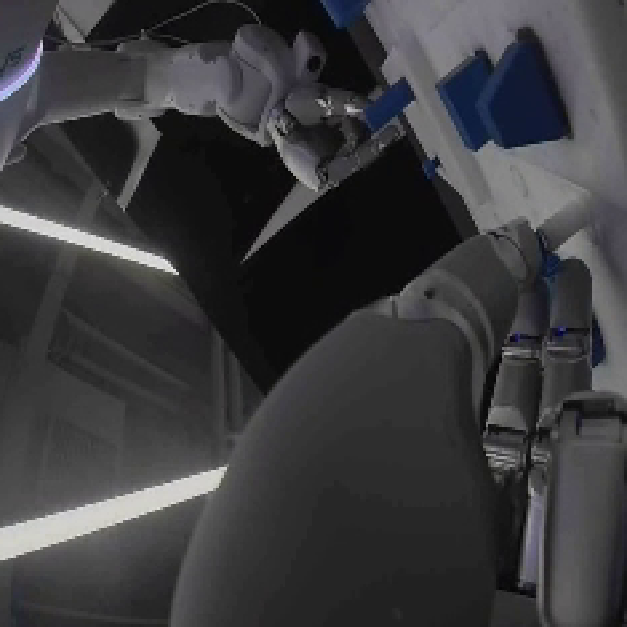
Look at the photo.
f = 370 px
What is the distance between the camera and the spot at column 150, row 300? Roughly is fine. ~9ft
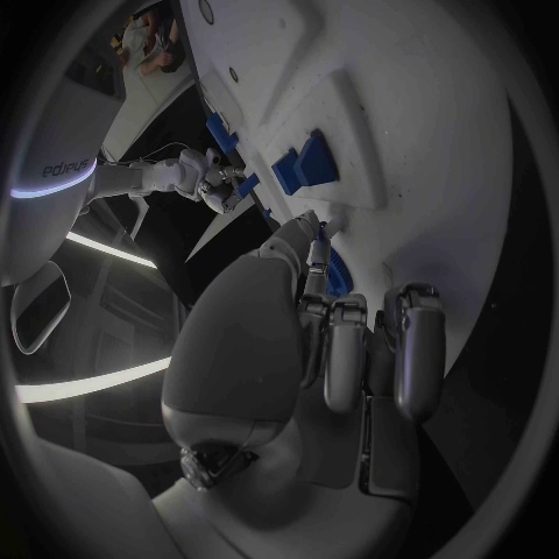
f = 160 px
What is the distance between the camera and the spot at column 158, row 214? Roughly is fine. ~4ft
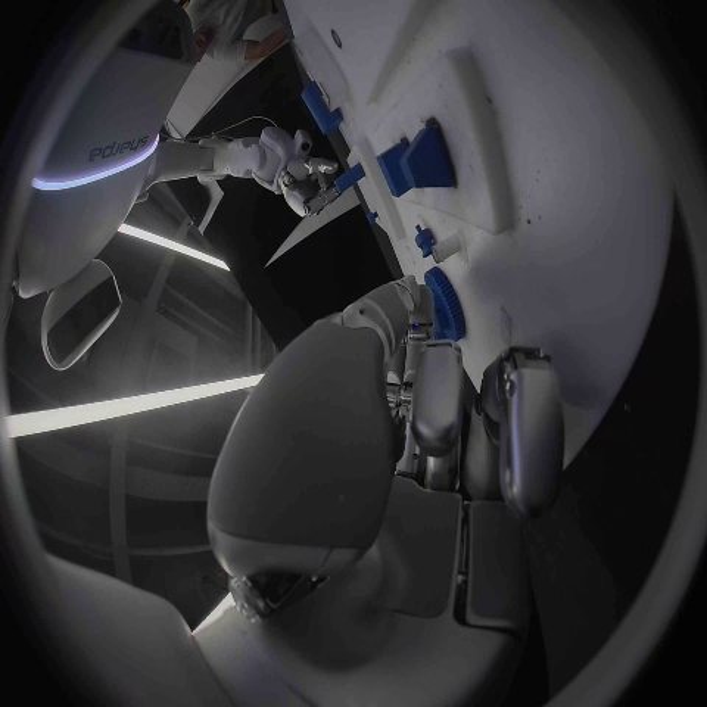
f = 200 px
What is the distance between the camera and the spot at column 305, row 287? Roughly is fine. ~5ft
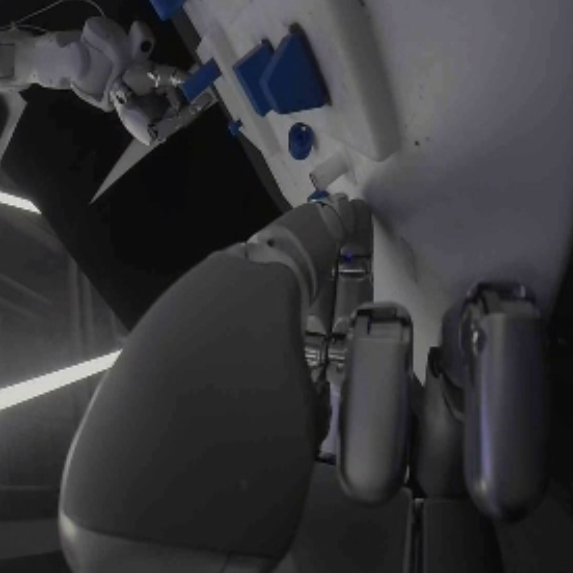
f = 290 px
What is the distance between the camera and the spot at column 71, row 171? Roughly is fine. ~4ft
